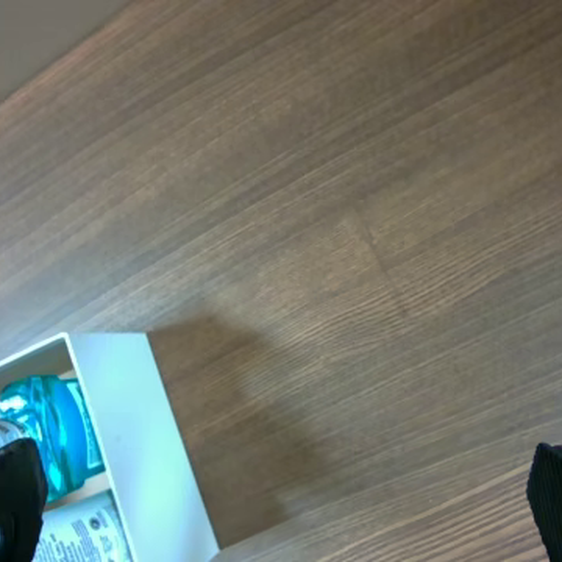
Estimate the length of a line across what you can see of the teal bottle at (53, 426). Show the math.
True size: about 7.2 cm
Opposite edges: (25, 378), (85, 479)
Apparent size = sqrt((85 - 25)^2 + (479 - 378)^2) = 117 px
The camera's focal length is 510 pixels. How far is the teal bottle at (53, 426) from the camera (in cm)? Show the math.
Depth = focal length * true size / apparent size = 510 * 7.2 / 117 = 31.4 cm
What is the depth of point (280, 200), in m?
0.416
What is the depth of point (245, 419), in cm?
40.2
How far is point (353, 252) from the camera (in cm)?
39.7
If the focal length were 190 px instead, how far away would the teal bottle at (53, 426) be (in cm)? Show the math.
Depth = focal length * true size / apparent size = 190 * 7.2 / 117 = 11.7 cm
